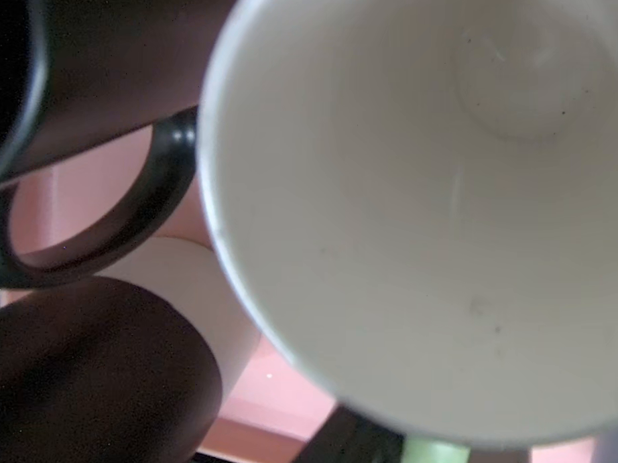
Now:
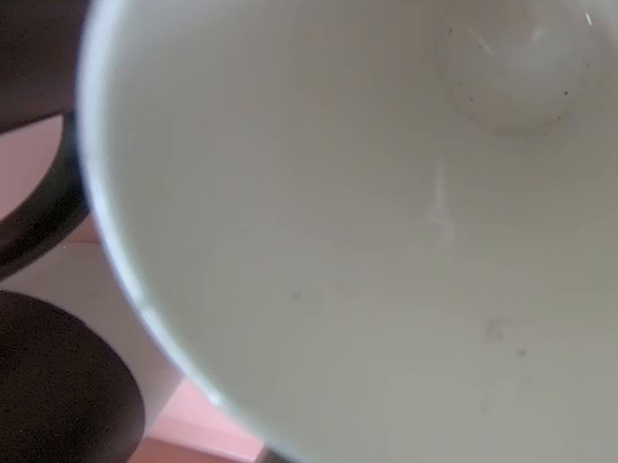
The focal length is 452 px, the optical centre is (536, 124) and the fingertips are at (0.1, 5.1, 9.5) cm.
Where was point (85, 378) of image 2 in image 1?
[177, 354]
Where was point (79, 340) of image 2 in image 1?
[171, 321]
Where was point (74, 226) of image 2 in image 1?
[164, 218]
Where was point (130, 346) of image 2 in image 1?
[211, 328]
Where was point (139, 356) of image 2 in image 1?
[218, 336]
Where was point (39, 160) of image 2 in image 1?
[133, 163]
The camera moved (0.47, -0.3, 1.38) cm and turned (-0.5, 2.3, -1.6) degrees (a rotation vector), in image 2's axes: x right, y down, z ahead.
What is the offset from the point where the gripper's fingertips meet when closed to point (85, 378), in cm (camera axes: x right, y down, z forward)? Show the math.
Match in image 1: (177, 354)
Lens distortion: small
With the camera's turn undone = (177, 354) rotated by (0.5, -2.3, 1.6) degrees = (142, 346)
Shift in x = 142 - 85 = 57 px
Pixels from centre = 142 - 536 = -394 px
Depth = (focal length × move right - pixels from centre × move ahead) / shift = (452 × 0.47 - (-394) × 1.38) / 57 = (212.44 - (-543.72)) / 57 = 756.16 / 57 = 13.3 cm
Right of the camera ≈ -13.3 cm
Down from the camera ≈ 7.0 cm
From the fingertips = (right, down, depth) - fingertips = (-13.3, 7.0, 13.3) - (0.1, 5.1, 9.5) = (-13.4, 1.9, 3.8) cm
Between the fingers? no
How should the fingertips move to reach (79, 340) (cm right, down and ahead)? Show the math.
Match in image 1: (171, 321)
Lens distortion: small
With the camera's turn undone = (171, 321) rotated by (0.5, -2.3, 1.6) degrees = (136, 312)
Shift in x = 136 - 79 = 57 px
Pixels from centre = 136 - 536 = -400 px
Depth = (focal length × move right - pixels from centre × move ahead) / shift = (452 × 0.47 - (-400) × 1.38) / 57 = (212.44 - (-552)) / 57 = 764.44 / 57 = 13.4 cm
Right of the camera ≈ -13.6 cm
Down from the camera ≈ 6.0 cm
From the fingertips = (right, down, depth) - fingertips = (-13.6, 6.0, 13.4) - (0.1, 5.1, 9.5) = (-13.7, 0.9, 3.9) cm
Between the fingers? no
